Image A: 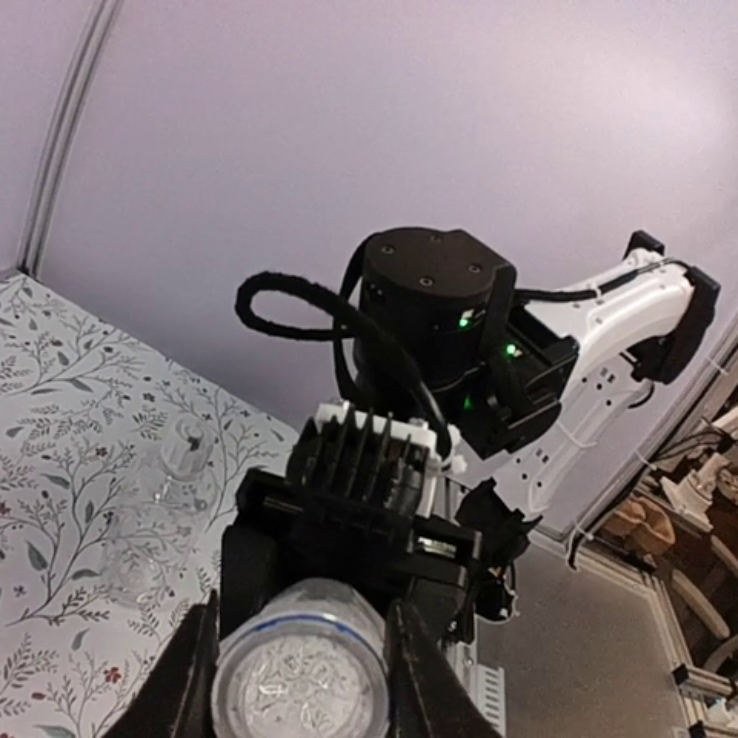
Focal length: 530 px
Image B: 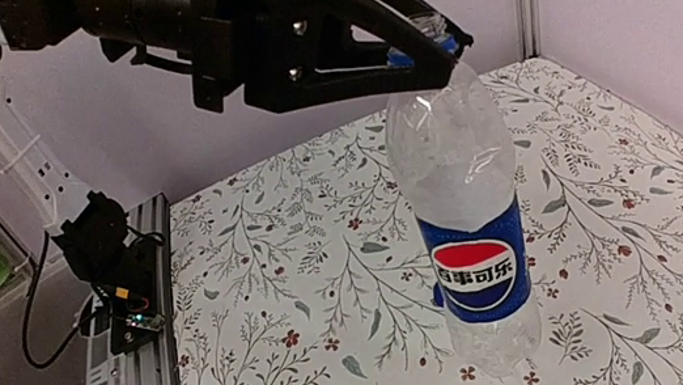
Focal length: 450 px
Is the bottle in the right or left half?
right
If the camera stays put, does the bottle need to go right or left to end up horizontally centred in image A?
right
